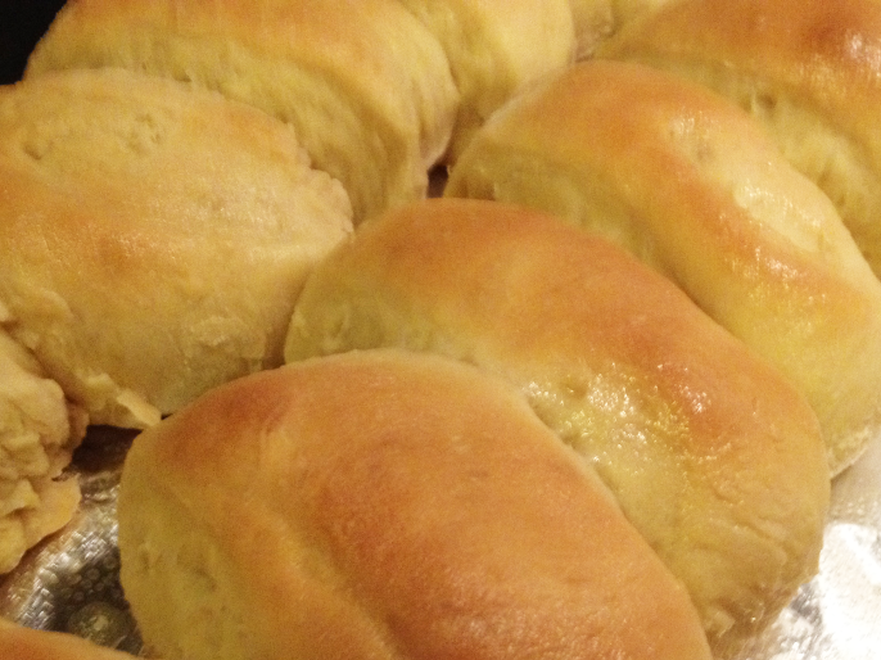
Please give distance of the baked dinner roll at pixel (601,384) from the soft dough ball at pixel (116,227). 8 centimetres
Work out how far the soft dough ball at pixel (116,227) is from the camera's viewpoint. 24 centimetres
